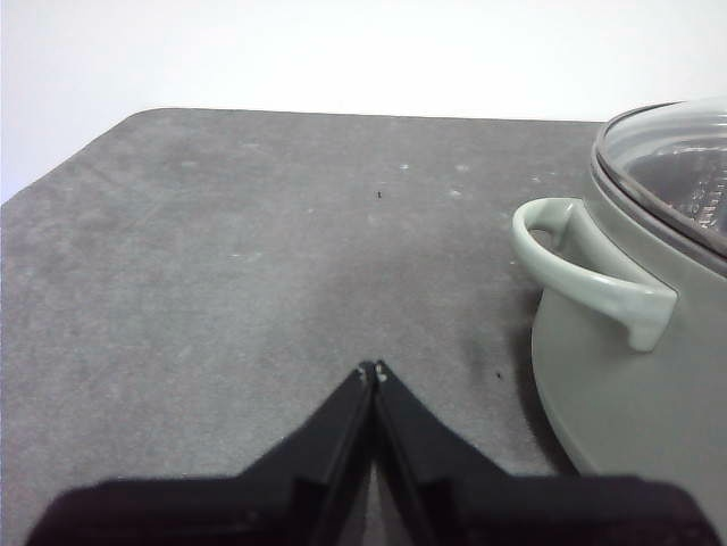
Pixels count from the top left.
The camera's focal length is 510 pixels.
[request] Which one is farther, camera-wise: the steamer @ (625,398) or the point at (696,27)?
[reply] The point at (696,27)
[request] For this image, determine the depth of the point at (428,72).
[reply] 28.2 in
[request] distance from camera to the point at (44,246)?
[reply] 16.3 in
